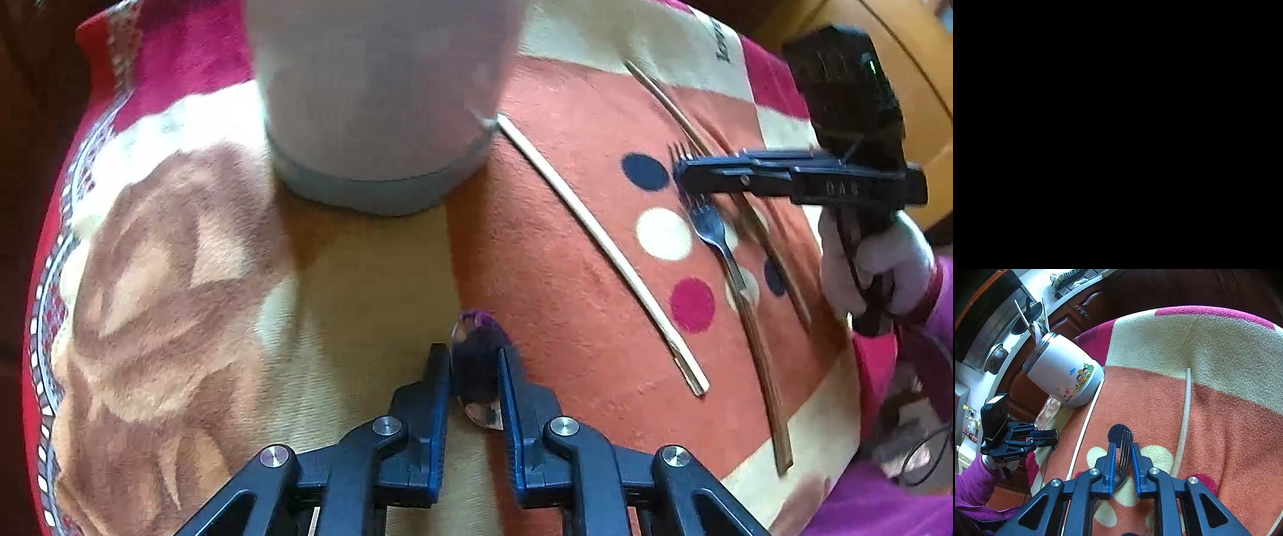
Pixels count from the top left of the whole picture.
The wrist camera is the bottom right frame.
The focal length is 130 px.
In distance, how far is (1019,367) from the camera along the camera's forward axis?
0.538m

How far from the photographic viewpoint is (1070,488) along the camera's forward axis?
0.217 ft

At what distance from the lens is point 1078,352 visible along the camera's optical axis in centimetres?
17.8

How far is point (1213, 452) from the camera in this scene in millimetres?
79

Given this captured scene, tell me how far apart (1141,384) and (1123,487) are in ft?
0.402

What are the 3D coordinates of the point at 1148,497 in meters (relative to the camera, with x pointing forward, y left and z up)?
(0.067, -0.018, -0.052)

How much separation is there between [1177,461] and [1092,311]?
3.186 feet

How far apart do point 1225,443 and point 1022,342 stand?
2.873ft

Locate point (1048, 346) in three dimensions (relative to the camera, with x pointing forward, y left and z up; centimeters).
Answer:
(13.9, 10.2, 9.7)

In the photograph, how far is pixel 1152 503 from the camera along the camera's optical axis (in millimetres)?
90

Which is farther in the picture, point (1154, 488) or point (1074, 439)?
point (1074, 439)

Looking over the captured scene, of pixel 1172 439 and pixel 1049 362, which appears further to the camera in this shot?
pixel 1049 362

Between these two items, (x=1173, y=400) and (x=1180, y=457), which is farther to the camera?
(x=1173, y=400)

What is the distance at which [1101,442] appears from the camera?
15.5 cm

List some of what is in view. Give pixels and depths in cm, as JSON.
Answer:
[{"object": "metal fork", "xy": [1125, 454], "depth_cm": 12.2}]

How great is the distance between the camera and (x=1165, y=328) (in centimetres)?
12.4

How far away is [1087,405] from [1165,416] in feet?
0.445

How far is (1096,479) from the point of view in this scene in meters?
0.074
